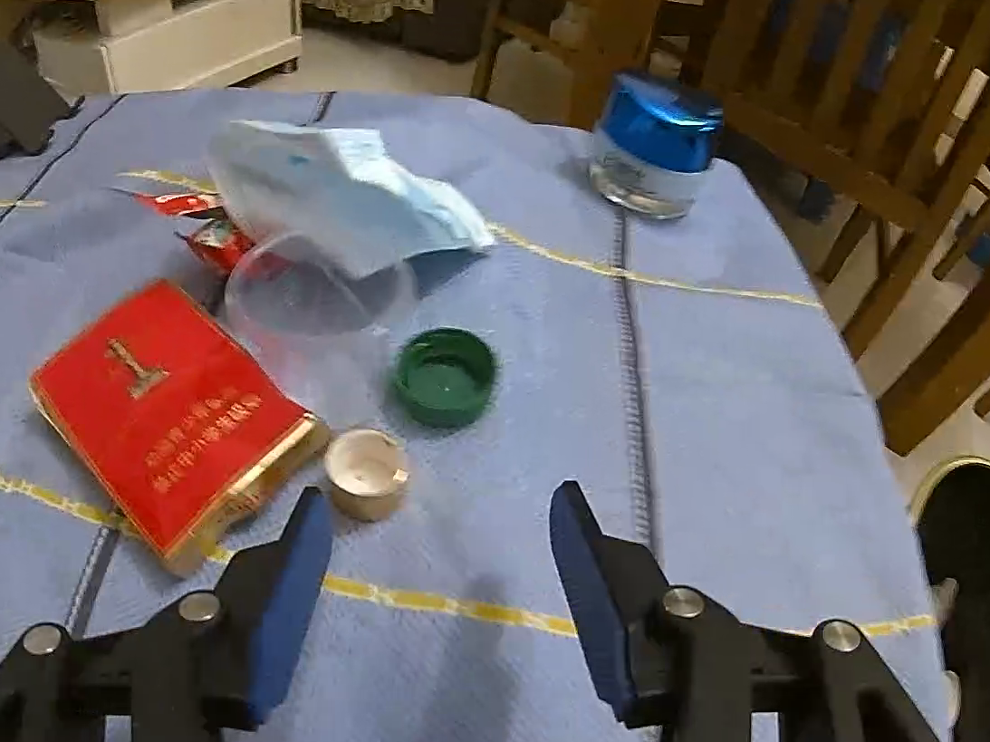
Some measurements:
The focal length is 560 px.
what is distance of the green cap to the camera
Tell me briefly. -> Looks like 183 mm.
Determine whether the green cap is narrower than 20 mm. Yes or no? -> no
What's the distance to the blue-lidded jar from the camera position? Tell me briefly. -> Its depth is about 238 mm.
